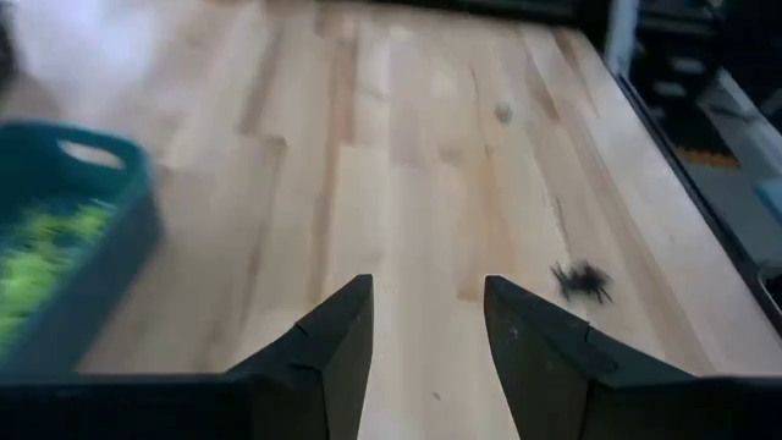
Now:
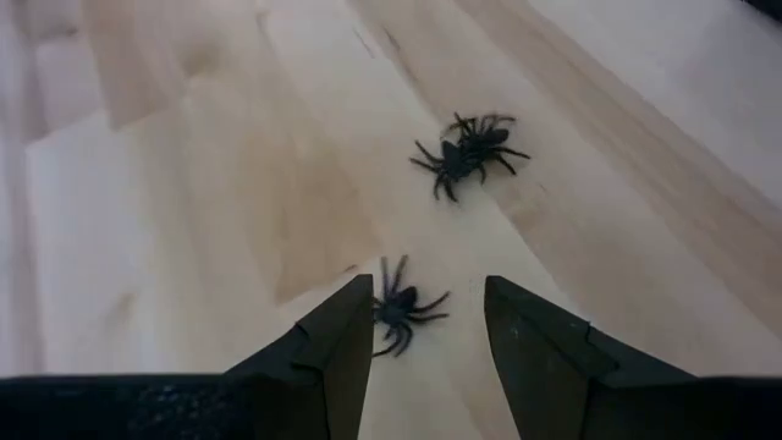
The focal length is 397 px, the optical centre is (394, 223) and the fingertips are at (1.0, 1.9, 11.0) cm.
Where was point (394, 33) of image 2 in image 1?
[560, 201]
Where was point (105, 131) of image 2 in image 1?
[386, 162]
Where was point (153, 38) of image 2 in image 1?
[426, 126]
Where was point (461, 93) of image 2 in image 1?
[587, 250]
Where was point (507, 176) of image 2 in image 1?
[598, 303]
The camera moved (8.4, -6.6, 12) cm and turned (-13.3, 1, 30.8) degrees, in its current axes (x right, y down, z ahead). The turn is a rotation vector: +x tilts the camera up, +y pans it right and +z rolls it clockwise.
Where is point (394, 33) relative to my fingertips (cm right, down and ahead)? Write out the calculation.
In image 1: (560, 201)
Lens distortion: small
Corrected for the turn = (560, 201) rotated by (13.3, -1, -30.8) degrees = (501, 24)
Shift in x = 501 - 394 = 107 px
Pixels from centre = 501 - 394 = 107 px
Depth = (focal length × move right - pixels from centre × move ahead) / shift = (397 × 8.4 - 107 × 12) / 107 = (3334.8 - 1284) / 107 = 2050.8 / 107 = 19.2 cm
Right of the camera = (x - centre x) × depth / focal length = (394 - 394) × 19.2 / 397 = 0.0 cm
Down from the camera = (y - centre y) × depth / focal length = (33 - 223) × 19.2 / 397 = -9.2 cm
From the fingertips = (right, down, depth) - fingertips = (0.0, -9.2, 19.2) - (1.0, 1.9, 11.0) = (-1.0, -11.1, 8.2) cm
Between the fingers? no
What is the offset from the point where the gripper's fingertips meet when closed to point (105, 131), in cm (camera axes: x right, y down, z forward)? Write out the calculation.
In image 1: (386, 162)
Lens distortion: small
Corrected for the turn = (386, 162) rotated by (13.3, -1, -30.8) degrees = (321, 83)
Shift in x = 321 - 105 = 216 px
Pixels from centre = 321 - 394 = -73 px
Depth = (focal length × move right - pixels from centre × move ahead) / shift = (397 × 8.4 - (-73) × 12) / 216 = (3334.8 - (-876)) / 216 = 4210.8 / 216 = 19.5 cm
Right of the camera ≈ -14.4 cm
Down from the camera ≈ -4.6 cm
From the fingertips = (right, down, depth) - fingertips = (-14.4, -4.6, 19.5) - (1.0, 1.9, 11.0) = (-15.4, -6.5, 8.5) cm
Between the fingers? no
